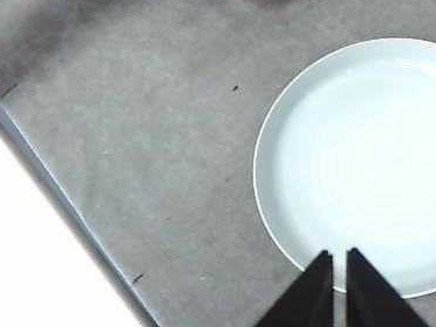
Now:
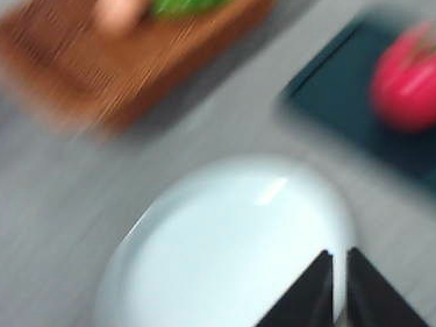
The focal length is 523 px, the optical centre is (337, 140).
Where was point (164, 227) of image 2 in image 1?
[308, 104]
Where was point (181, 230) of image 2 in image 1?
[326, 110]
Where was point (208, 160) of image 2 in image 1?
[358, 28]
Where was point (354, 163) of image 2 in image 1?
out of view
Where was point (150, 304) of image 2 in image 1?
[292, 187]
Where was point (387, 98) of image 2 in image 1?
out of view
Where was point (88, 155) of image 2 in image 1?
[227, 12]
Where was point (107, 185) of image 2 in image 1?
[247, 49]
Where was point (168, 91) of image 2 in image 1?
out of view
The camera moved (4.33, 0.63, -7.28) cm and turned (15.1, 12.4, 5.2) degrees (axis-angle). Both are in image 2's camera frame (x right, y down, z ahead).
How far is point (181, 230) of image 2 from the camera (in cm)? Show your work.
In image 1: (326, 110)
Lens distortion: small
Without the rotation = (326, 110) rotated by (-15.1, -12.4, -5.2) degrees = (212, 258)
Disparity in x = 212 - 181 = 31 px
Pixels from centre = 212 - 337 = -125 px
Depth = (focal length * move right - pixels from centre * move ahead) / disparity = (523 * 4.33 - (-125) * (-7.28)) / 31 = (2264.59 - 910) / 31 = 1354.59 / 31 = 43.7 cm
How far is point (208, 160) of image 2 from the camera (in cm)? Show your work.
In image 1: (358, 28)
Lens distortion: small
Without the rotation = (358, 28) rotated by (-15.1, -12.4, -5.2) degrees = (240, 171)
Disparity in x = 240 - 208 = 32 px
Pixels from centre = 240 - 337 = -97 px
Depth = (focal length * move right - pixels from centre * move ahead) / disparity = (523 * 4.33 - (-97) * (-7.28)) / 32 = (2264.59 - 706.16) / 32 = 1558.43 / 32 = 48.7 cm
